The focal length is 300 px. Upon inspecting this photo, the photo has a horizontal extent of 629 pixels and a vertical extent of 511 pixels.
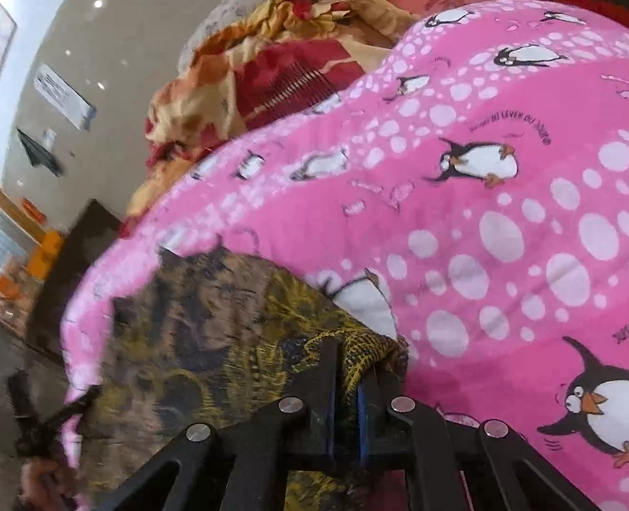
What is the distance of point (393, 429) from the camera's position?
6.9 centimetres

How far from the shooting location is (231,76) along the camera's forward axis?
567mm

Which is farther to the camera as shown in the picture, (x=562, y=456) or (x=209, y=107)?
(x=209, y=107)

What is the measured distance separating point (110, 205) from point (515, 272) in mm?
1955

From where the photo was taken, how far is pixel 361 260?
166 mm

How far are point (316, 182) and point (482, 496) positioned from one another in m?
0.206

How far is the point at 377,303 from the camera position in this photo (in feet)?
0.498

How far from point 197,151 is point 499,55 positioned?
1.501 feet

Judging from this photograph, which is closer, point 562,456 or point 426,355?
point 562,456

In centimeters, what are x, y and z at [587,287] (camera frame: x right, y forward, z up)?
(11.1, 8.5, -1.1)

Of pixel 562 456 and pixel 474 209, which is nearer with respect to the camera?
pixel 562 456

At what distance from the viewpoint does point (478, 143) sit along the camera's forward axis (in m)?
0.146

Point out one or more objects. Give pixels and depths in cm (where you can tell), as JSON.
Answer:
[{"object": "blanket", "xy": [531, 242], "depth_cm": 10.9}, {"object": "garment", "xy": [203, 339]}]

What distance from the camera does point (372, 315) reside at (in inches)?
5.93

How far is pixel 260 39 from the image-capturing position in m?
0.546

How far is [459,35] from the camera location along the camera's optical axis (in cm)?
20.2

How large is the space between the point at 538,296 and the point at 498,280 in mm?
21

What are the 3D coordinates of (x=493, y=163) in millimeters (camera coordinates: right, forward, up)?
(94, 135, 51)
